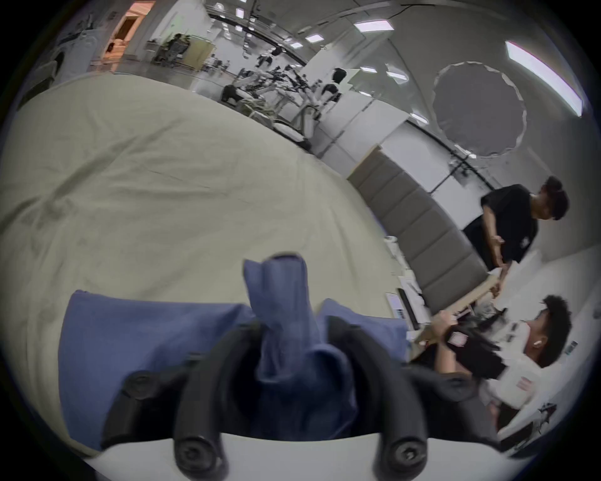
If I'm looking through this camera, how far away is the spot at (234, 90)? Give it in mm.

2416 millimeters

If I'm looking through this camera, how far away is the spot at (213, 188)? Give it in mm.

262 millimeters

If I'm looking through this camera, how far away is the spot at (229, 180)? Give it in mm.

307 millimeters

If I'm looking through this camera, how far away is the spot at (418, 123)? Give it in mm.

5459 millimeters

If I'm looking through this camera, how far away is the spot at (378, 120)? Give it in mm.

2393 millimeters

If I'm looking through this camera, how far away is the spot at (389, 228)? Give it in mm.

946 millimeters

